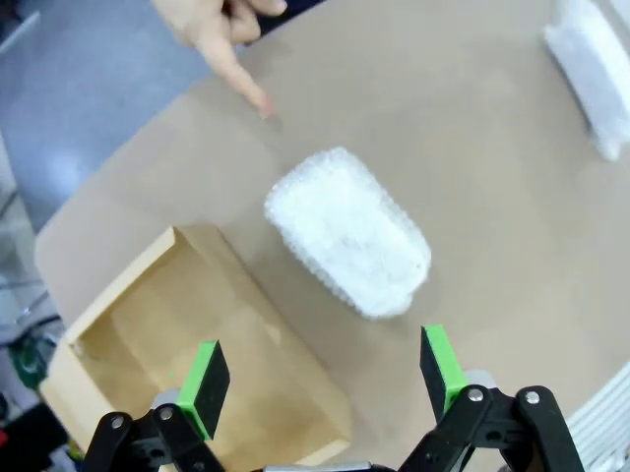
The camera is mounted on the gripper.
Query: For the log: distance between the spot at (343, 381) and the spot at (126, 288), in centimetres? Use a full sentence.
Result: The direct distance between the spot at (343, 381) and the spot at (126, 288) works out to 23.9 centimetres.
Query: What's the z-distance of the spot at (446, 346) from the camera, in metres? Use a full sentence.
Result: The spot at (446, 346) appears at a camera distance of 0.120 metres.
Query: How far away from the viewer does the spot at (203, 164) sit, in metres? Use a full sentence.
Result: In this image, the depth of the spot at (203, 164) is roughly 0.363 metres.
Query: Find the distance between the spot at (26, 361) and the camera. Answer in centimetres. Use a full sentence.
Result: From where the picture was taken, the spot at (26, 361) is about 112.7 centimetres away.
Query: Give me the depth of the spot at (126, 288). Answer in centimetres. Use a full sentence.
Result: From the viewpoint of this photo, the spot at (126, 288) is 29.2 centimetres away.
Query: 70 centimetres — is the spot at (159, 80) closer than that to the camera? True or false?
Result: false
